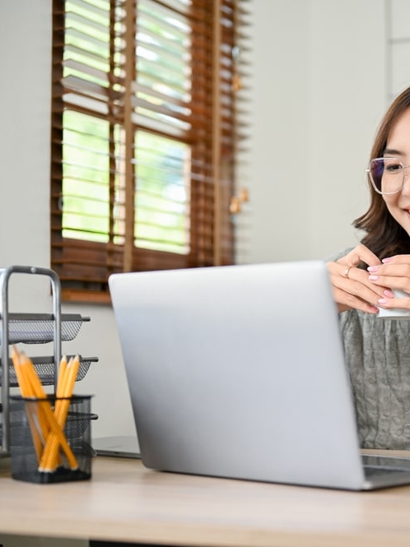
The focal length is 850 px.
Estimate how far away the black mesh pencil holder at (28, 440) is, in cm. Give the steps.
Edge pixels: (74, 395), (74, 481)
Actual size ≈ 9.6 cm
Size in pixels = 481 − 395 = 86 px
Distance = focal length × actual size ÷ size in pixels = 850 × 9.6 ÷ 86 = 94.9 cm
